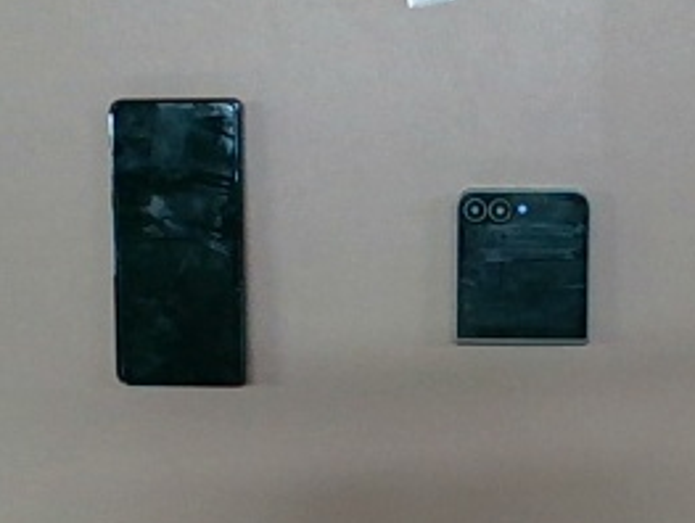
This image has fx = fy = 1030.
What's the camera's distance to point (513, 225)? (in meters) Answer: 0.54 meters
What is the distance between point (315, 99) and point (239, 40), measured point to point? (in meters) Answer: 0.05 meters
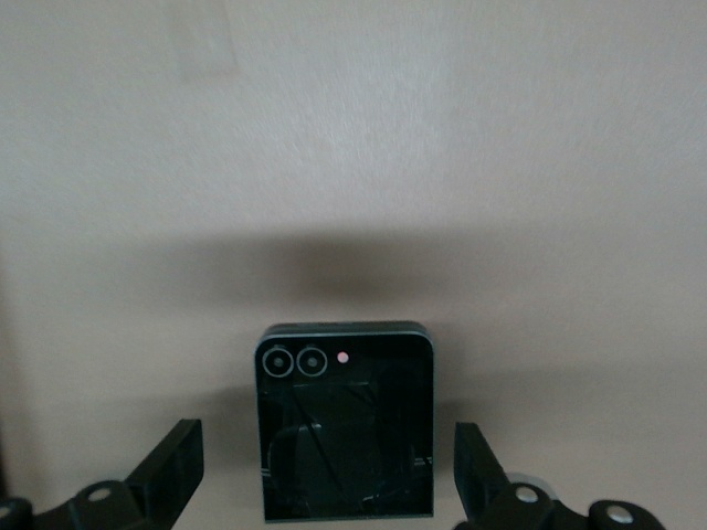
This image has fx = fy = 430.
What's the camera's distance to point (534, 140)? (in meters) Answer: 0.16 meters
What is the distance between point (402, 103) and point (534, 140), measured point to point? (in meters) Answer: 0.05 meters
